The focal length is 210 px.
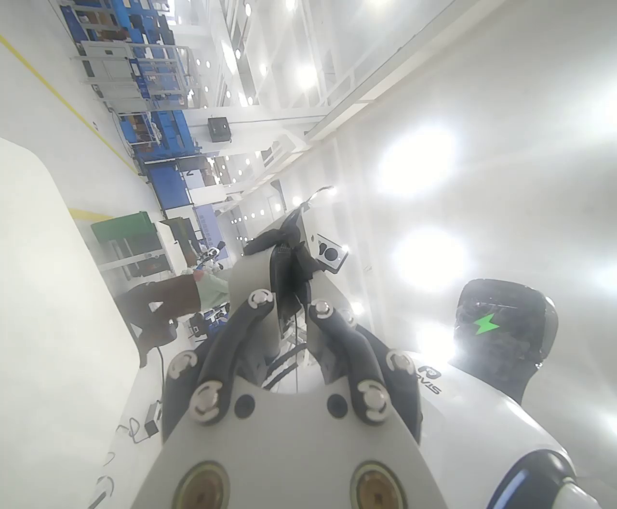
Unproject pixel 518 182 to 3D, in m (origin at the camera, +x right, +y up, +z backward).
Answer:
(2.739, 0.868, -2.648)

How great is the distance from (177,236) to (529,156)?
434.9 cm

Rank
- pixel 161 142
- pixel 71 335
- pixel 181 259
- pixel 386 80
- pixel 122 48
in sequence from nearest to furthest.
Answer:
pixel 71 335
pixel 181 259
pixel 386 80
pixel 122 48
pixel 161 142

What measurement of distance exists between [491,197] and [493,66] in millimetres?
1524

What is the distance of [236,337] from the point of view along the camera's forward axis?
0.081 m

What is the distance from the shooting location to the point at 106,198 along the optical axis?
9.055 feet

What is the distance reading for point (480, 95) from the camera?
106.19 inches

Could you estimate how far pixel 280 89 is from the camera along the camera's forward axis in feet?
16.885

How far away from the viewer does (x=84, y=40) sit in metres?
3.585

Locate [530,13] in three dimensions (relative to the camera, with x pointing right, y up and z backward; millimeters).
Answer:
(2410, 2465, -2212)

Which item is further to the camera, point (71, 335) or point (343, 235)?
point (343, 235)

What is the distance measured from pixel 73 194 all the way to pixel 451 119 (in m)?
4.583

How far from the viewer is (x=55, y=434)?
1.013 ft

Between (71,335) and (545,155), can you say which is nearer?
(71,335)

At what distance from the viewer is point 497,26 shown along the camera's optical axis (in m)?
2.418

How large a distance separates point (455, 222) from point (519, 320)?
3573 mm

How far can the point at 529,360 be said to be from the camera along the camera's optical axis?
1.392 feet

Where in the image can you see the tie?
[315,194]
